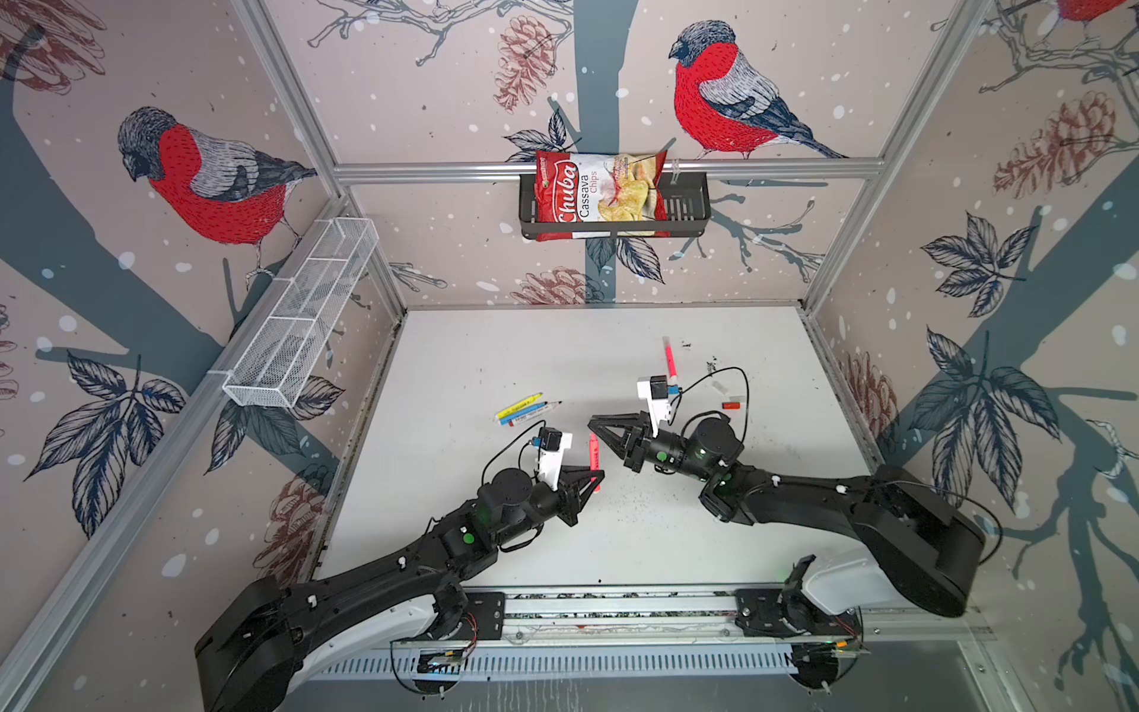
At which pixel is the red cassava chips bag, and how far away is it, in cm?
(572, 187), 89.1 cm
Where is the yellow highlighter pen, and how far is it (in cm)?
(524, 402), 102.2 cm
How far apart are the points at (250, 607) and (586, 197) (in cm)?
80.7
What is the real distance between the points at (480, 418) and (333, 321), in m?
0.374
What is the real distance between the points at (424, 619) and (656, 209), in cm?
82.4
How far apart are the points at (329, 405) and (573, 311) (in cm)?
66.1
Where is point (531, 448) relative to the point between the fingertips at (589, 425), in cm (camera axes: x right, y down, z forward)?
-9.1, 2.5, -5.7
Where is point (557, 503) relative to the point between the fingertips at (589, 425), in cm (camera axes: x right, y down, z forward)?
-5.0, 11.1, -5.3
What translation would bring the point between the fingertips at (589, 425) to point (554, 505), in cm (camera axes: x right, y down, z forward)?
-5.4, 11.4, -5.5
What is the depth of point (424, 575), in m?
0.532
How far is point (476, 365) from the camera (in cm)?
110.7
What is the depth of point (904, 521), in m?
0.500
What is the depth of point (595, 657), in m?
0.711
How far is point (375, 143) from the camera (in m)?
0.917
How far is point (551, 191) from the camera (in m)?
0.894
